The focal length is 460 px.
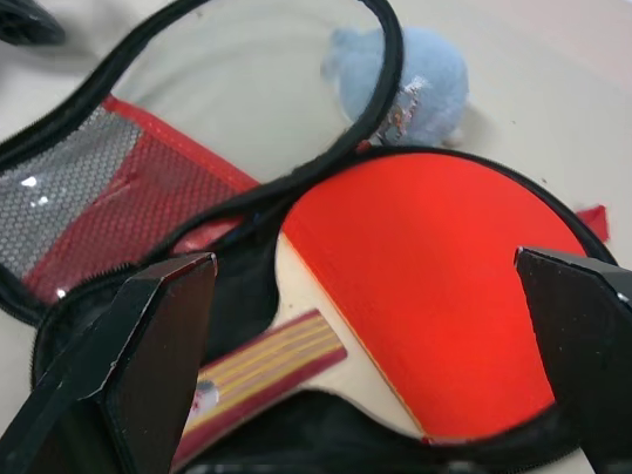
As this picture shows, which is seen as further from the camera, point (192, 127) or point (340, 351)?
point (192, 127)

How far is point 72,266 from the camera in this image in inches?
8.25

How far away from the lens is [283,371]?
6.82 inches

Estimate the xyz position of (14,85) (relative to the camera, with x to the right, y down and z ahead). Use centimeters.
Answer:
(-18.8, -9.5, 28.0)

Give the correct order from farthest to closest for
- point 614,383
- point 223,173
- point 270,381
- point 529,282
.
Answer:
point 223,173, point 270,381, point 529,282, point 614,383

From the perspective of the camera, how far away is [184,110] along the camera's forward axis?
28.0 centimetres

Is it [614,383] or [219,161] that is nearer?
[614,383]

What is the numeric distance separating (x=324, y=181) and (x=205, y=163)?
7.2 centimetres

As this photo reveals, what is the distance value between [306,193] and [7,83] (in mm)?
213

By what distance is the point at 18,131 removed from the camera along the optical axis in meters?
0.251

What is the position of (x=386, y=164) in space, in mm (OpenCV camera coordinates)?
(34, -35, 223)

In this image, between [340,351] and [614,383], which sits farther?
[340,351]

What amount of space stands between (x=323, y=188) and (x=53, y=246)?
13.0 centimetres

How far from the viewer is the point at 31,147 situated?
0.806 ft

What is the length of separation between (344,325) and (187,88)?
192 millimetres

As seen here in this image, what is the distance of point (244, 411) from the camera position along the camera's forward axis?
163mm

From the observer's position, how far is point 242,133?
271 millimetres

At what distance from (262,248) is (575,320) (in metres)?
0.144

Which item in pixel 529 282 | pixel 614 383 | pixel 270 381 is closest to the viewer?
pixel 614 383

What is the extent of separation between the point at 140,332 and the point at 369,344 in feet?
0.419

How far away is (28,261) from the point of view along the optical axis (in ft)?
0.691

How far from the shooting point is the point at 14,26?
0.280 meters

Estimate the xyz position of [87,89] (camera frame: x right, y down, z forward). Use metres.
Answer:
(-0.139, -0.090, 0.275)
